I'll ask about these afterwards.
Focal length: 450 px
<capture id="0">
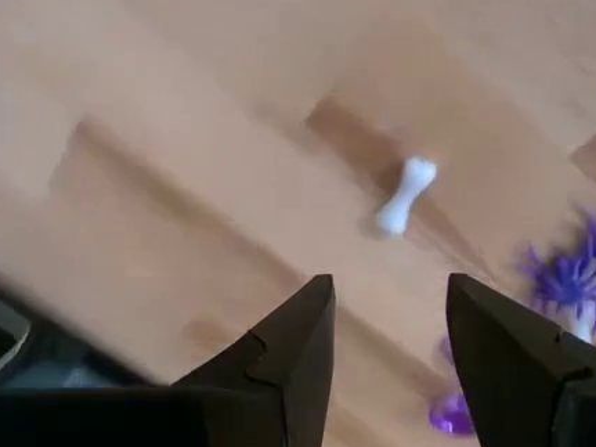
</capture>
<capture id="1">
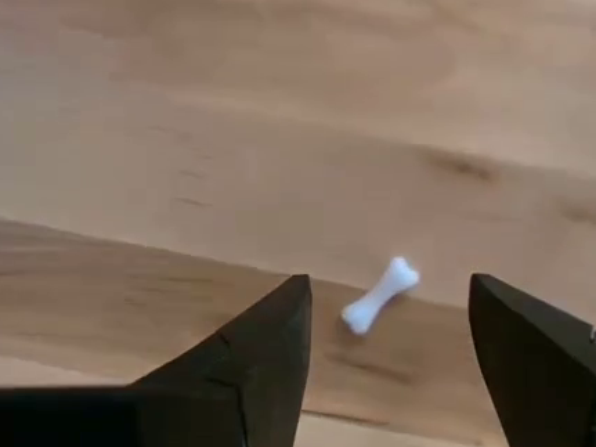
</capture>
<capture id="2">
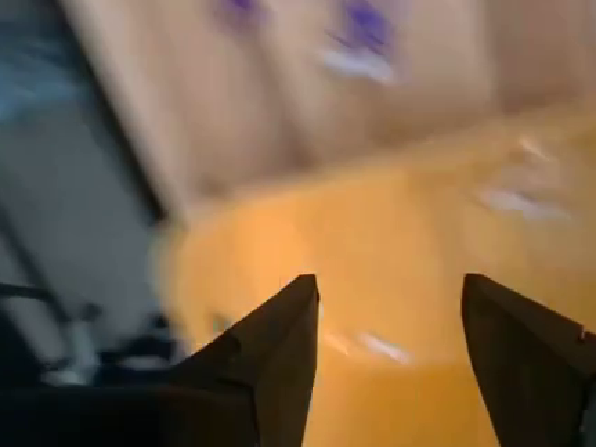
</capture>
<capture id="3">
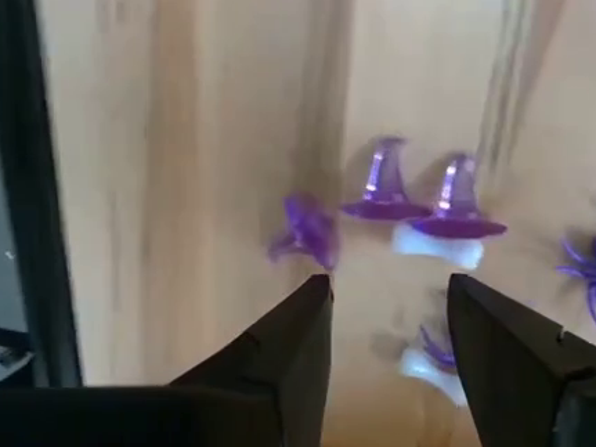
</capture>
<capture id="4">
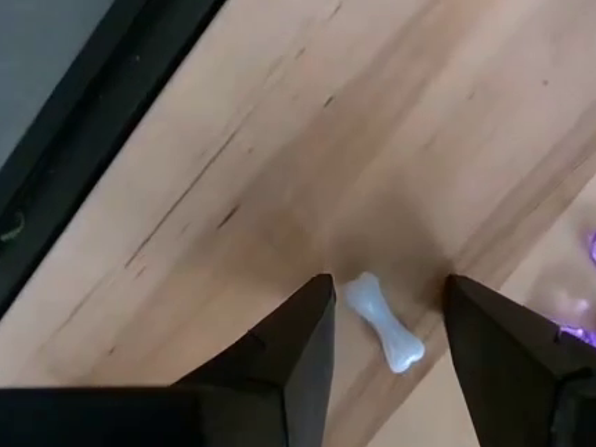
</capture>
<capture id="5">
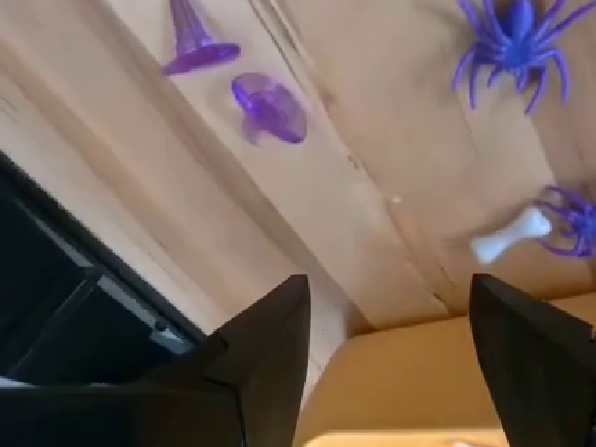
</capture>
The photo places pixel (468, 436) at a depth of 116 millimeters.
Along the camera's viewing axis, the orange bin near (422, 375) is 144 millimeters out.
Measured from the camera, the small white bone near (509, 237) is 133 millimeters away.
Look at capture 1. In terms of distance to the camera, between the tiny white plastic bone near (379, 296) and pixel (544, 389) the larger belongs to the tiny white plastic bone near (379, 296).
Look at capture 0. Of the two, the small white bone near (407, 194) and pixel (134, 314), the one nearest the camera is the small white bone near (407, 194).
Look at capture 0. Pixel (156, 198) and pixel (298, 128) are 58 millimeters apart.
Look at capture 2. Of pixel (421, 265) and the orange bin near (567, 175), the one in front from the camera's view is the orange bin near (567, 175).
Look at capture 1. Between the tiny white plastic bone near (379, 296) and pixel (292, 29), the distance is 79 millimeters.
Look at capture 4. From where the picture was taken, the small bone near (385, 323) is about 108 millimeters away.
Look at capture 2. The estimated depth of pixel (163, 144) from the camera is 249 millimeters.
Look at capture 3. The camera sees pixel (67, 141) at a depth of 151 millimeters.
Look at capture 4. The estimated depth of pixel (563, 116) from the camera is 97 millimeters.
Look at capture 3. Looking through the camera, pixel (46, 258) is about 168 millimeters away.
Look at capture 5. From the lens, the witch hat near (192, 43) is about 126 millimeters away.
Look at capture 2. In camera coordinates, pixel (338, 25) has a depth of 188 millimeters.
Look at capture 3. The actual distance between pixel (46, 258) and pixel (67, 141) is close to 44 millimeters.
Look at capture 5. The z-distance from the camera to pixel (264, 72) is 125 millimeters.
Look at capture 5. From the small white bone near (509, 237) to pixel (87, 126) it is 146 millimeters.
